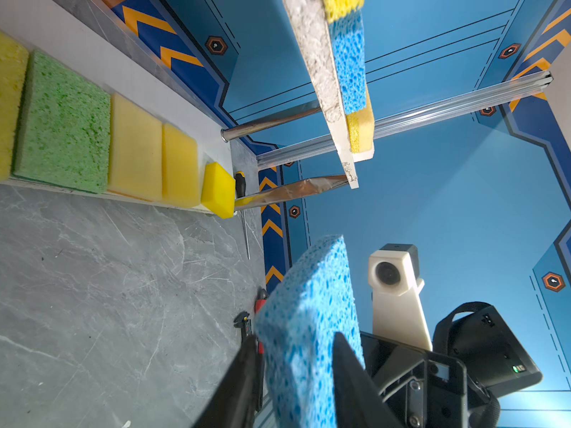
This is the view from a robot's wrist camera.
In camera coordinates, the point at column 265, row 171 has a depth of 973 mm.
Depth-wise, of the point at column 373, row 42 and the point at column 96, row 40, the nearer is the point at column 96, row 40.
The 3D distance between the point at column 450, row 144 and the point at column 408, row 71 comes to 275 mm.
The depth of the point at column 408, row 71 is 632 mm.
